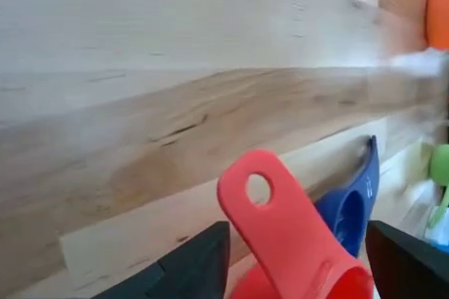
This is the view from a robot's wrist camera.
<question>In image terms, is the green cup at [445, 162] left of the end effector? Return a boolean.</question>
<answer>False</answer>
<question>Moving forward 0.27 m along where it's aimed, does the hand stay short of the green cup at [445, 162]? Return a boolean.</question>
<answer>True</answer>
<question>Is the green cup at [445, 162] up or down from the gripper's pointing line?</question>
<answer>Down</answer>
